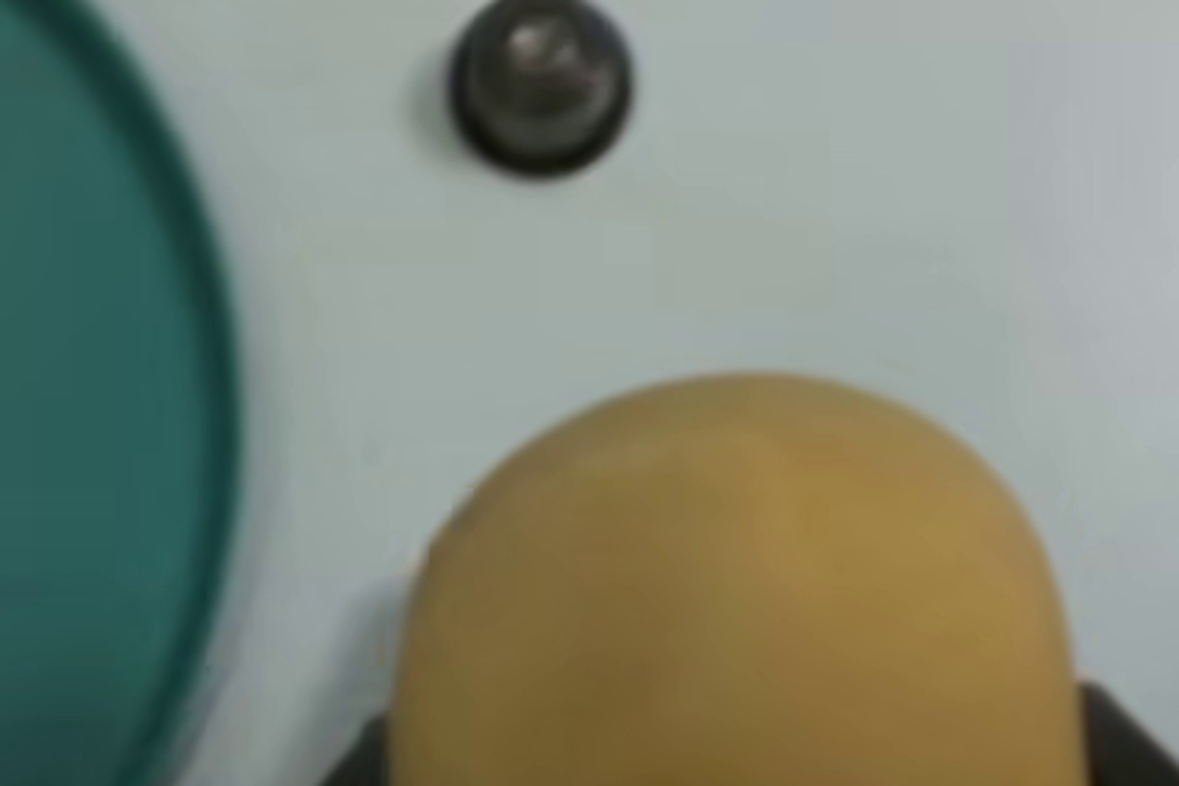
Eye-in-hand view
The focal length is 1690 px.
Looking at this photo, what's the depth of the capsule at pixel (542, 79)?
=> Somewhere near 12.3 inches.
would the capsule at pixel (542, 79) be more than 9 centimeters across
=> No
